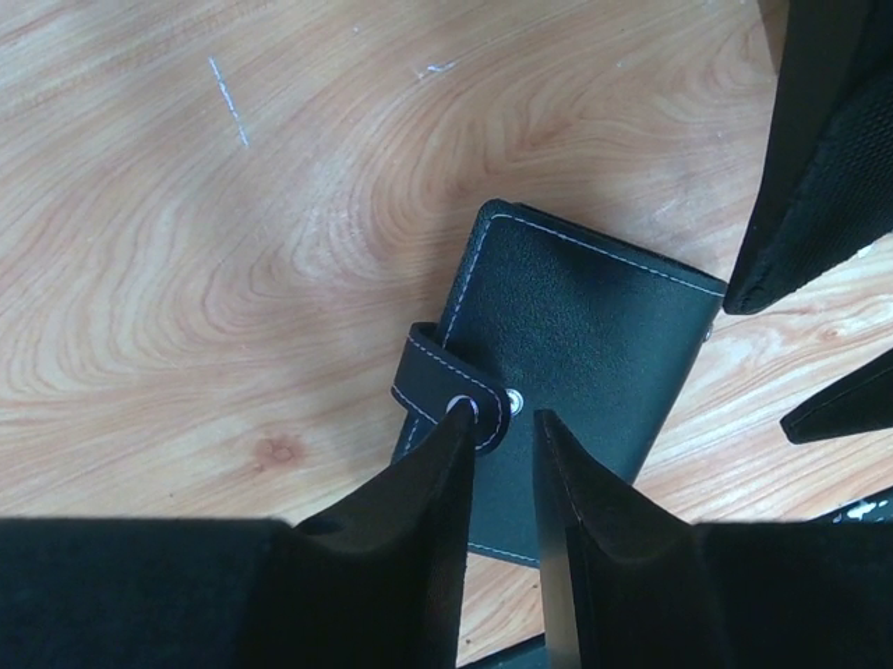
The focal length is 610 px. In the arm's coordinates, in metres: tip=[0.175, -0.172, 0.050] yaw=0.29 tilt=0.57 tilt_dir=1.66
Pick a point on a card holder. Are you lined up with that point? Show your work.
Card holder: pixel (571, 331)
Spot straight below the gripper: (501, 408)
Gap right in the picture ≈ 0.021 m
Gap up in the picture ≈ 0.014 m
Picture right, in the arm's axes = (cos(yaw), sin(yaw)) = (cos(0.29), sin(0.29)) = (0.958, 0.286)
Picture up, in the arm's axes = (-sin(yaw), cos(yaw)) = (-0.286, 0.958)
Move = gap right × picture right + gap up × picture up = 0.021 × (0.958, 0.286) + 0.014 × (-0.286, 0.958) = (0.016, 0.019) m
Target = tip + move = (0.175, -0.172) + (0.016, 0.019) = (0.191, -0.153) m
Distance to move = √(0.016² + 0.019²) = 0.025 m
Lined up (within 0.02 m)? 0.025 ≥ 0.02, so no
